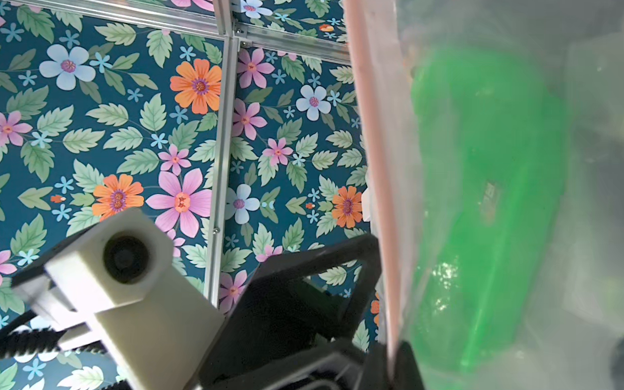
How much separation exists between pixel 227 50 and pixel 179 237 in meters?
0.419

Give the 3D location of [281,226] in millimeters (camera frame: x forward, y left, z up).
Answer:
(905, 68, -70)

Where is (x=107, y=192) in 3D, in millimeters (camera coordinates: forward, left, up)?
(839, 426, 10)

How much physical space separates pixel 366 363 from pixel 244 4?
78.0cm

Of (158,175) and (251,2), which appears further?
(158,175)

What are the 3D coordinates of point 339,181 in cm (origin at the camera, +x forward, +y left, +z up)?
(92.2, -8.0, 3.6)

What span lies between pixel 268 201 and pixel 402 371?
32.59 inches

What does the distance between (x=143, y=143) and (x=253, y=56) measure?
12.19 inches

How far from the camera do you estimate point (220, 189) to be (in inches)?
33.40

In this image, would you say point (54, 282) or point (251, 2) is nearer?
point (54, 282)

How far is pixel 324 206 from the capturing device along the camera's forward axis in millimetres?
920

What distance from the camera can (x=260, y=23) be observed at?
816 mm

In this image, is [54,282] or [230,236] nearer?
[54,282]

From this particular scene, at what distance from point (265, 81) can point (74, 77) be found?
0.381m

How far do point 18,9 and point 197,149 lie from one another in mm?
409

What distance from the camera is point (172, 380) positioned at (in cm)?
17.3

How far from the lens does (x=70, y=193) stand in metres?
0.828

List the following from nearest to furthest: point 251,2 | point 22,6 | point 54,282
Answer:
1. point 54,282
2. point 251,2
3. point 22,6

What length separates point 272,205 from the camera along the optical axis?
0.898 m

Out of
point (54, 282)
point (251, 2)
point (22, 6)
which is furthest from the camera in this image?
point (22, 6)

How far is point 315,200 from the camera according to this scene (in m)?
0.915

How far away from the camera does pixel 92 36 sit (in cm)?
81.3

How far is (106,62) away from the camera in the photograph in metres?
0.820
